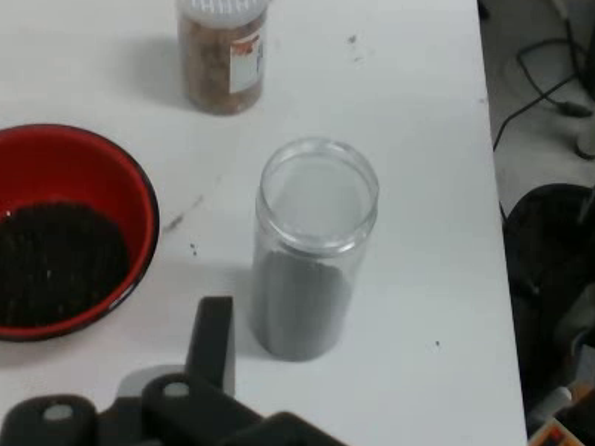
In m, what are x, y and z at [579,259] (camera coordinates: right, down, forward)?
(0.324, 0.042, 1.037)

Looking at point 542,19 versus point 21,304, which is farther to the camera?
point 542,19

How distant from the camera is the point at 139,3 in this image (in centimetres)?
73.7

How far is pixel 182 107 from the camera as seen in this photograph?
2.270 feet

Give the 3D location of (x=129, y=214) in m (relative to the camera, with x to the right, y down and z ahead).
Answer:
(-0.116, -0.006, 0.611)

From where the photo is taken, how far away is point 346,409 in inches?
23.15

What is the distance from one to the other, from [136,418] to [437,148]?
57.3 centimetres

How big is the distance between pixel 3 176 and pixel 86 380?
0.500ft

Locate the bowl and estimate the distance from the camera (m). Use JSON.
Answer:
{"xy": [34, 157], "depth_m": 0.614}

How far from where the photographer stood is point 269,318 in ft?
1.821

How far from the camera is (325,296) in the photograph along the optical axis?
51.0 cm

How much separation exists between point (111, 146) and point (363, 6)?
0.269 m

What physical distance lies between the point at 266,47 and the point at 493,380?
12.47 inches

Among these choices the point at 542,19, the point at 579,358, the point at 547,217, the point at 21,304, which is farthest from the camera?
the point at 542,19

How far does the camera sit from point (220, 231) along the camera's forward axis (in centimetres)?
64.4

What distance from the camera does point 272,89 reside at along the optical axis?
0.705 metres

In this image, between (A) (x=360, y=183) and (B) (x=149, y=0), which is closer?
(A) (x=360, y=183)

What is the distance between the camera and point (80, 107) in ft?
2.250
